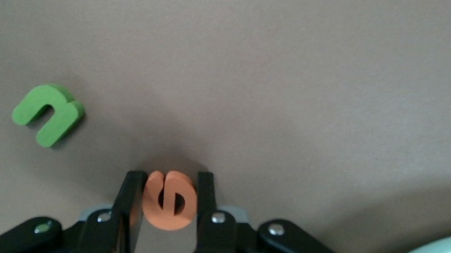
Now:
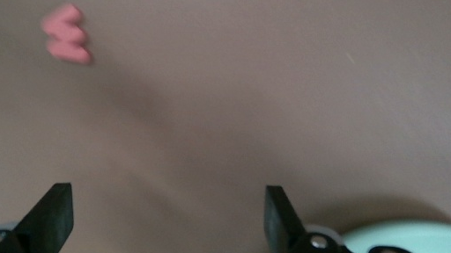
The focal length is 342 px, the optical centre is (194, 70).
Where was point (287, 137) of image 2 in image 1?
[347, 72]
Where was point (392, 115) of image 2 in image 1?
out of view
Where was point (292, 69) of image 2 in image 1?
out of view
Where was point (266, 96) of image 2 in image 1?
[322, 4]
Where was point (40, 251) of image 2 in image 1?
on the gripper
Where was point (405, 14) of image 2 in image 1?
out of view
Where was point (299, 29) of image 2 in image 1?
out of view
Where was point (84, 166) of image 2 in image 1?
[32, 85]
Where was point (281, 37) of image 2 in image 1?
out of view
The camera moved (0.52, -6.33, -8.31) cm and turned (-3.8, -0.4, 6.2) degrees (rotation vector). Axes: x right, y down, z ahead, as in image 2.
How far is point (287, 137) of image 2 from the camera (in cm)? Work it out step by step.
In image 1: (347, 72)
Lens distortion: small
Corrected for the turn = (347, 72) rotated by (3.8, 0.4, -6.2) degrees = (348, 33)
Disparity in y = 33 - 137 = -104 px
Pixels from centre = 33 - 70 = -37 px
Depth = (focal length · move down - pixels from centre · move ahead) / disparity = (342 · (-6.33) - (-37) · (-8.31)) / (-104) = (-2164.86 - 307.47) / (-104) = -2472.33 / (-104) = 23.8 cm
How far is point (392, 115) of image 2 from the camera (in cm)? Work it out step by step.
In image 1: out of view, so can't triangulate
Depth ≈ 23.4 cm
